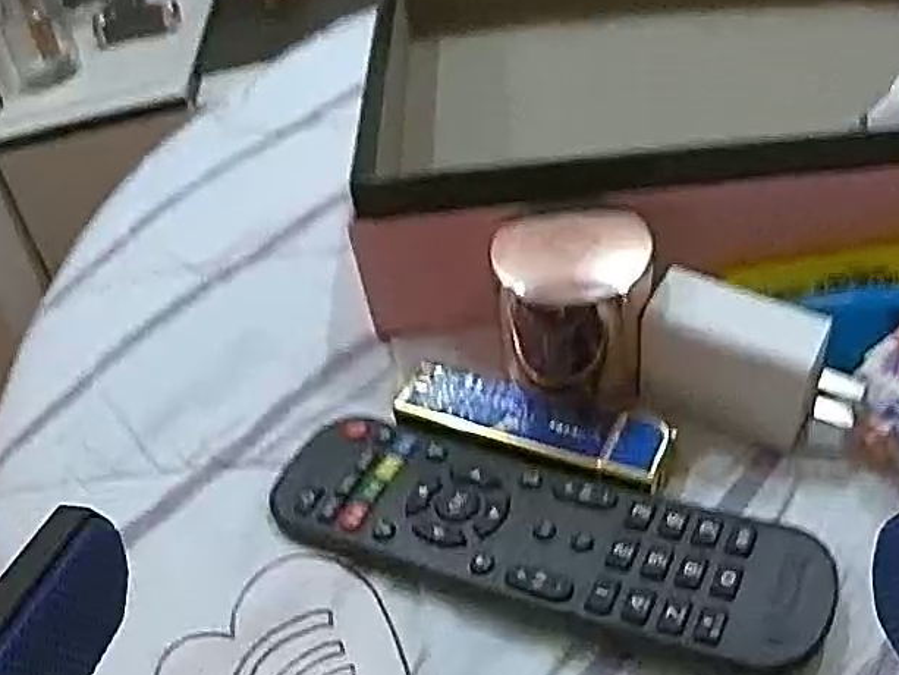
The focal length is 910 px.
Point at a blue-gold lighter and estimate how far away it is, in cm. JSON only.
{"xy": [537, 413], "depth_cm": 24.5}
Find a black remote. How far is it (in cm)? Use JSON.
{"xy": [556, 556], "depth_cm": 20.9}
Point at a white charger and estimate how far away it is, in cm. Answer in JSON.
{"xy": [735, 349], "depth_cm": 23.1}
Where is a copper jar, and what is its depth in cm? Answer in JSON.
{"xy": [568, 298], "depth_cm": 23.3}
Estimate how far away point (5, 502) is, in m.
0.249
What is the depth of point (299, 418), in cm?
26.6
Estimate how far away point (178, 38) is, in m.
1.167
